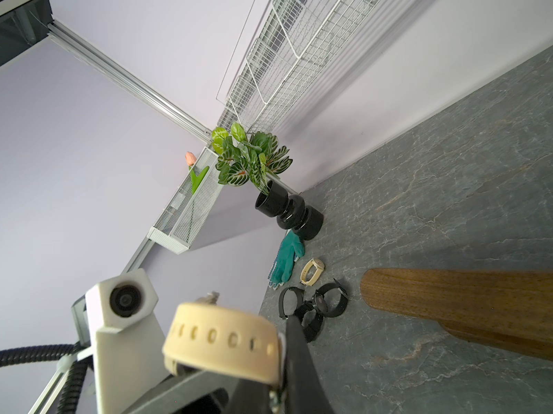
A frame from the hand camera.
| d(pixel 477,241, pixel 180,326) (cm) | 37.8 |
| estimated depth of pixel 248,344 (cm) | 6.9 |
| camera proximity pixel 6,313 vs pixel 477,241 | pixel 477,241 |
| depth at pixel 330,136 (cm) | 66.7 |
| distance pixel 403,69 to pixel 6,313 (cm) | 97.8 |
